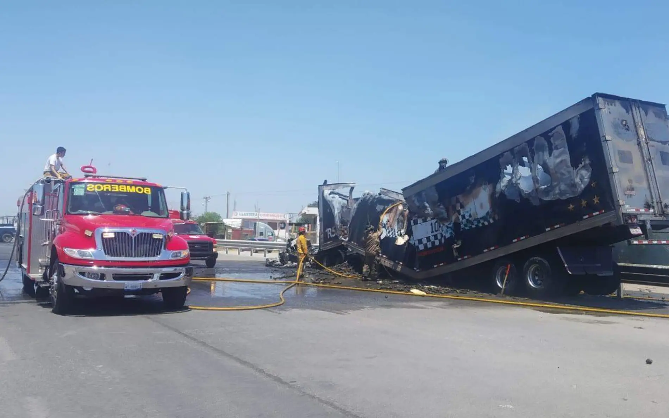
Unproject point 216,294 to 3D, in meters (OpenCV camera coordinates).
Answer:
(-2.65, 1.92, 12.83)

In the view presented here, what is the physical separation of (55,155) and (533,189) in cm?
1032

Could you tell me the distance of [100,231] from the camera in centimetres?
923

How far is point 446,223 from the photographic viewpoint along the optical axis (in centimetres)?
1519

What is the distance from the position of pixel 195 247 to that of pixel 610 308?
13467mm

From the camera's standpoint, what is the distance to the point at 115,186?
417 inches

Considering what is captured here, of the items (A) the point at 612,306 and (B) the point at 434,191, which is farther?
(B) the point at 434,191

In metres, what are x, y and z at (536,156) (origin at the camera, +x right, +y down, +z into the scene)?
(4.53, -1.18, 12.89)

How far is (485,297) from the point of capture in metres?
13.6

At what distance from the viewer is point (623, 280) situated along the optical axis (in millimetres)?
14945

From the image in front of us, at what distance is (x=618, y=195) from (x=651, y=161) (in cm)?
141

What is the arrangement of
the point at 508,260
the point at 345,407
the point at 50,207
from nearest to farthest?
the point at 345,407 < the point at 50,207 < the point at 508,260

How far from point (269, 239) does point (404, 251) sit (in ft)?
82.8

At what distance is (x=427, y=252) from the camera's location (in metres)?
15.8

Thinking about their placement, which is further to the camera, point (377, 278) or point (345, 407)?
point (377, 278)

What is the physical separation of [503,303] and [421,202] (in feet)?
13.5

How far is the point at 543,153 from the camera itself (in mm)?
12734

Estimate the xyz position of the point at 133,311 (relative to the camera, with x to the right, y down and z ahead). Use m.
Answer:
(-3.51, 1.79, 10.03)

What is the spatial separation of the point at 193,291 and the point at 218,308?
10.3 ft

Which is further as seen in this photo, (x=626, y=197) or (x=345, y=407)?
(x=626, y=197)

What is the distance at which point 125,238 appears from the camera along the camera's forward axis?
9328mm

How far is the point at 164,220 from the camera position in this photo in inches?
417

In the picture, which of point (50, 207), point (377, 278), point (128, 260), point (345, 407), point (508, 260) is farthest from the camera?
point (377, 278)
